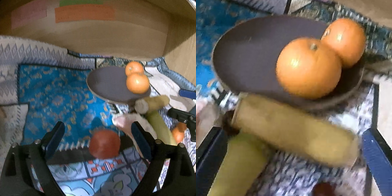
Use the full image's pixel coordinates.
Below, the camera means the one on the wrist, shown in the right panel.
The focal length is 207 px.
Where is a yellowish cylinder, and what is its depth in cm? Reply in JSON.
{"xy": [296, 131], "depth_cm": 15.4}
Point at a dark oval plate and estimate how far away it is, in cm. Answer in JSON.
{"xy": [245, 58], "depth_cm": 27.1}
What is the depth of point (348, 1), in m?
0.33
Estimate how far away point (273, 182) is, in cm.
15.6
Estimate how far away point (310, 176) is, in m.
0.16
